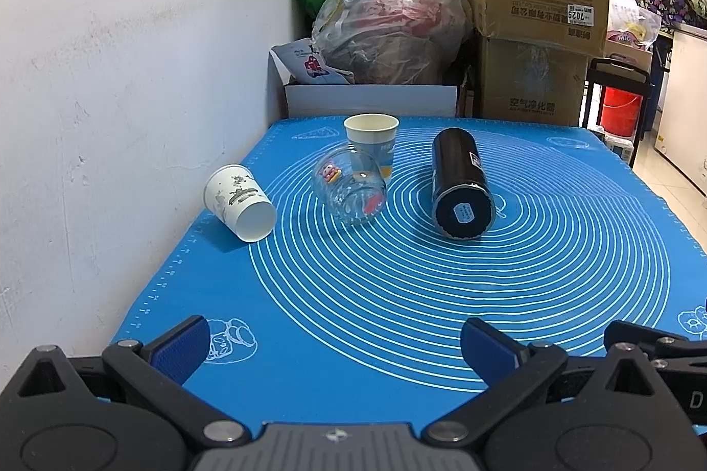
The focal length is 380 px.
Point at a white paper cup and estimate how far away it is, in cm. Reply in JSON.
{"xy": [232, 194], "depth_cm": 39.9}
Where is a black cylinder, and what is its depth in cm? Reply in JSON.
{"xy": [462, 198], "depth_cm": 36.9}
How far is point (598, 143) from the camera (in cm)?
61.4
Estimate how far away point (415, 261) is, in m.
0.37
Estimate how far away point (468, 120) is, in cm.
71.7
